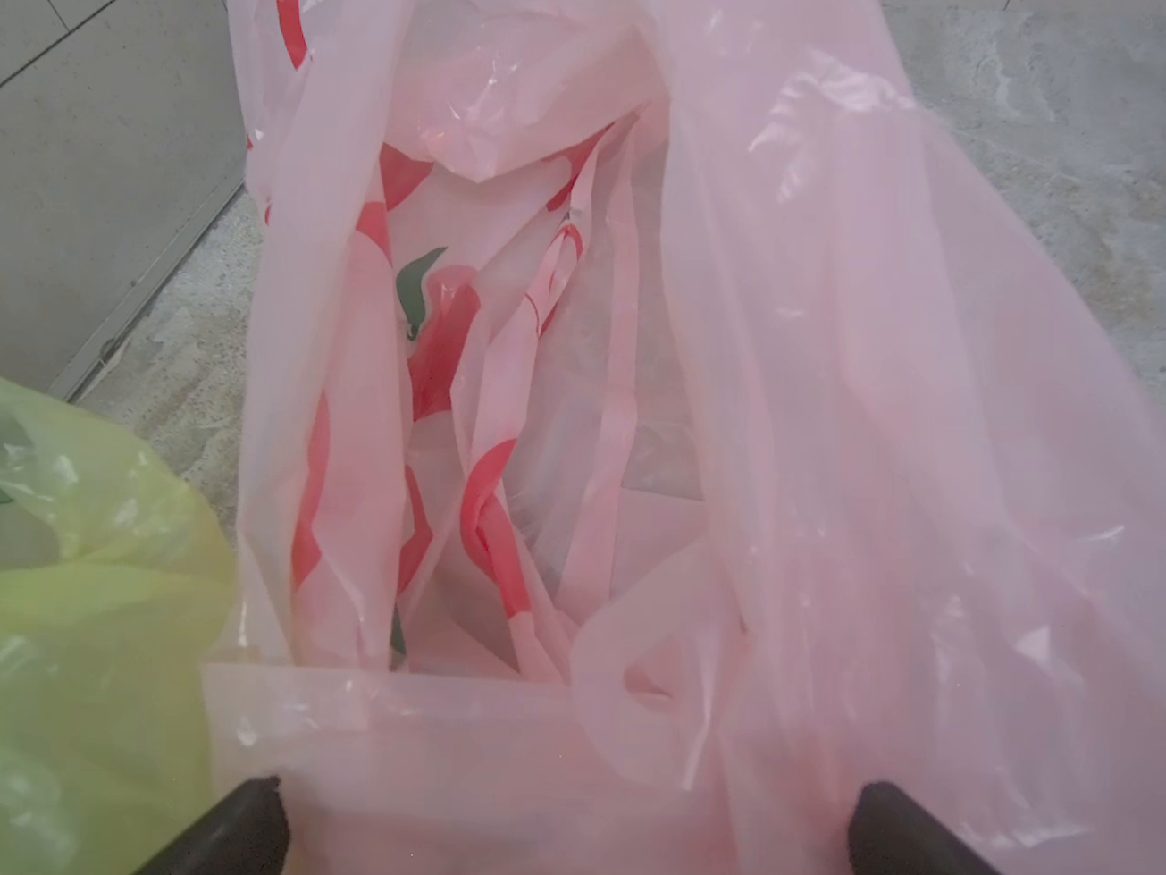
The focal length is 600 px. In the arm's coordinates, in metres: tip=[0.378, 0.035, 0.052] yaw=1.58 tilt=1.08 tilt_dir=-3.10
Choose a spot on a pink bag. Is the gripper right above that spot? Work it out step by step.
Pink bag: pixel (645, 523)
Where the gripper would land: (588, 827)
Error right in the image ~ 0.017 m
Error up in the image ~ 0.069 m
Image right, in the arm's axes = (cos(yaw), sin(yaw)) = (cos(1.58), sin(1.58)) = (-0.009, 1.000)
Image up, in the arm's axes = (-sin(yaw), cos(yaw)) = (-1.000, -0.009)
Move = error right * image right + error up * image up = 0.017 * (-0.009, 1.000) + 0.069 * (-1.000, -0.009) = (-0.069, 0.016) m
New position = tip + move = (0.378, 0.035) + (-0.069, 0.016) = (0.309, 0.051) m
Length of the move = sqrt((-0.069)**2 + 0.016**2) = 0.071 m
Lined up (within 0.02 m)? 0.071 >= 0.02, so no
